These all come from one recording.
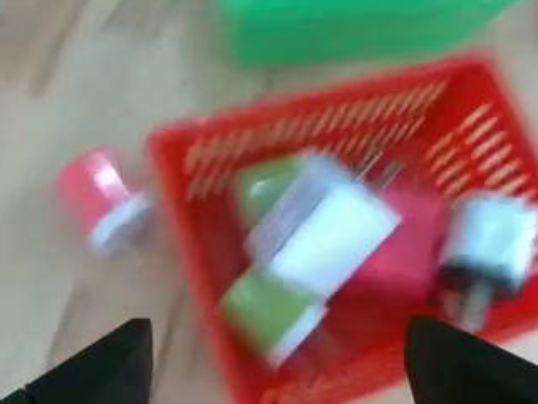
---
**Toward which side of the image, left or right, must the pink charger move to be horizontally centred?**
right

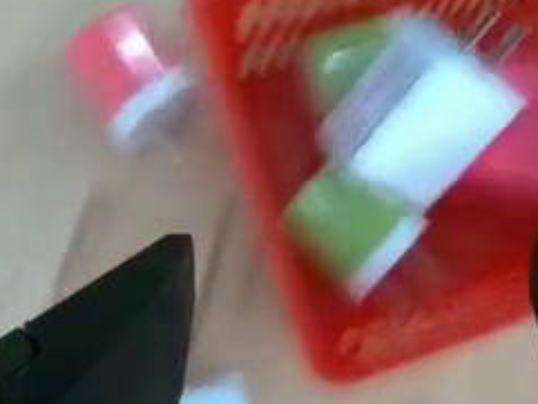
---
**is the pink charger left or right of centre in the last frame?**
left

